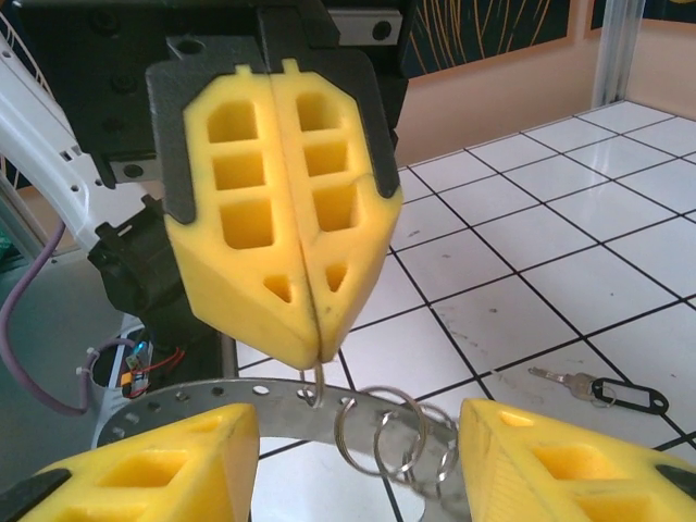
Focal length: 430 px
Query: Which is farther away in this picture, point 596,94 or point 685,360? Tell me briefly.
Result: My answer is point 596,94.
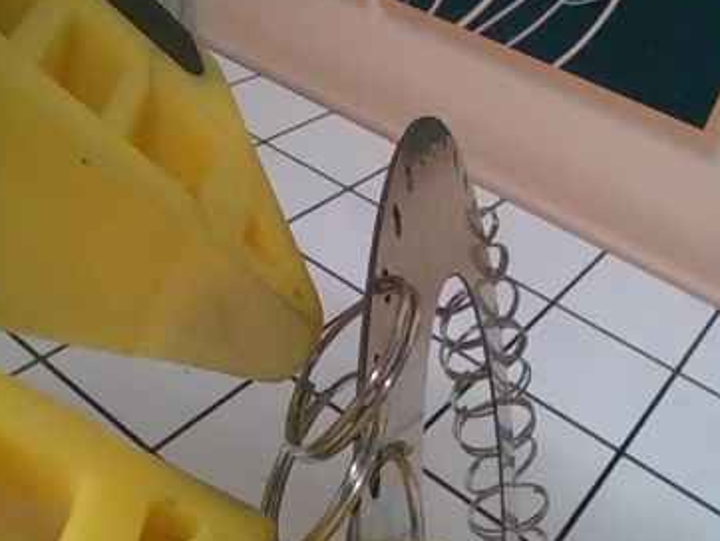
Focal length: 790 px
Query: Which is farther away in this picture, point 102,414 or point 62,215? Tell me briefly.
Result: My answer is point 102,414.
